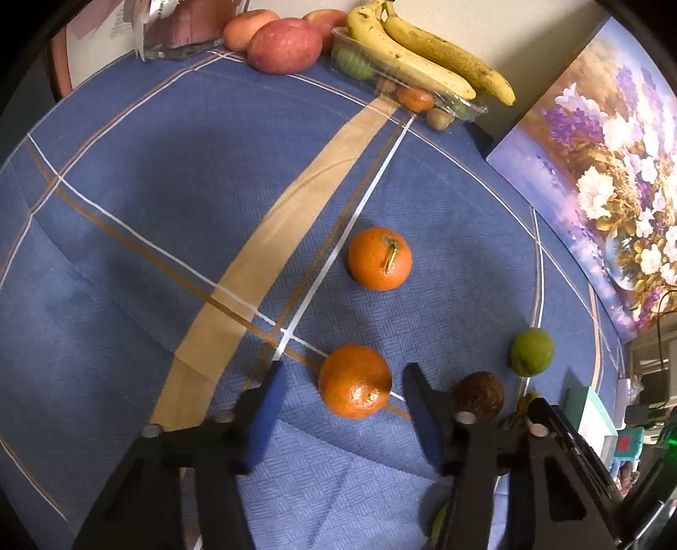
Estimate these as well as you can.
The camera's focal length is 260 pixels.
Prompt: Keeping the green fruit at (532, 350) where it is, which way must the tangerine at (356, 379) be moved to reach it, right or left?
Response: right

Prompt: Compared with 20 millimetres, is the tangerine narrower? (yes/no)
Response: No

